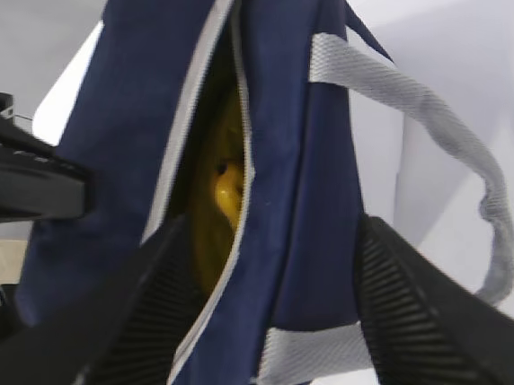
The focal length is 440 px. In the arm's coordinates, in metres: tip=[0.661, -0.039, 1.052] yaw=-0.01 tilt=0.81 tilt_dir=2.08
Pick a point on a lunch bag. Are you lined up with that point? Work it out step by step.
Lunch bag: at (294, 116)
Spot straight below the gripper: (332, 250)
Gap right in the image ≈ -0.005 m
Gap up in the image ≈ 0.049 m
Image right, in the arm's axes = (cos(yaw), sin(yaw)) = (cos(-0.01), sin(-0.01)) = (1.000, -0.010)
Image up, in the arm's axes = (-sin(yaw), cos(yaw)) = (0.010, 1.000)
Move = gap right × image right + gap up × image up = -0.005 × (1.000, -0.010) + 0.049 × (0.010, 1.000) = (-0.005, 0.049) m
Goal = tip + move = (0.661, -0.039) + (-0.005, 0.049) = (0.656, 0.010) m
Distance to move = √((-0.005)² + 0.049²) = 0.049 m
Lined up (within 0.02 m)? 0.049 ≥ 0.02, so no
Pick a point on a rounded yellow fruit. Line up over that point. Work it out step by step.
Rounded yellow fruit: at (222, 189)
Spot straight below the gripper: (332, 250)
Gap right in the image ≈ -0.078 m
Gap up in the image ≈ 0.036 m
Image right, in the arm's axes = (cos(yaw), sin(yaw)) = (cos(-0.01), sin(-0.01)) = (1.000, -0.010)
Image up, in the arm's axes = (-sin(yaw), cos(yaw)) = (0.010, 1.000)
Move = gap right × image right + gap up × image up = -0.078 × (1.000, -0.010) + 0.036 × (0.010, 1.000) = (-0.078, 0.037) m
Goal = tip + move = (0.661, -0.039) + (-0.078, 0.037) = (0.583, -0.002) m
Distance to move = √((-0.078)² + 0.037²) = 0.086 m
Lined up to begin with (within 0.02 m)? 0.086 ≥ 0.02, so no
